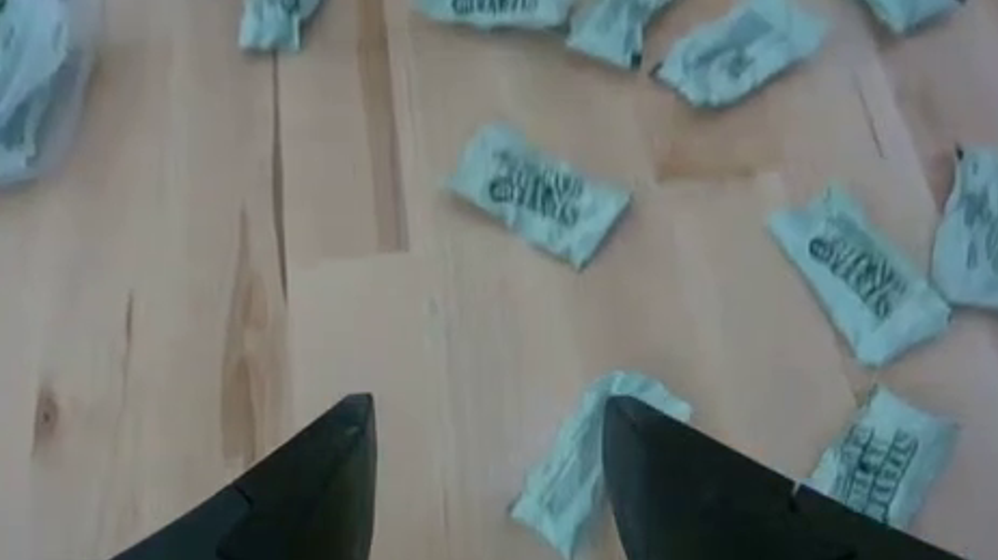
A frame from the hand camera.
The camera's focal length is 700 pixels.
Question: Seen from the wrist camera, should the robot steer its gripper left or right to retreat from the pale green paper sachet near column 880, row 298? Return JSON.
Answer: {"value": "left"}

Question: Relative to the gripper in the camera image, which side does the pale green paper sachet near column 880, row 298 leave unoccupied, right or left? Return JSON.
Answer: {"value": "left"}

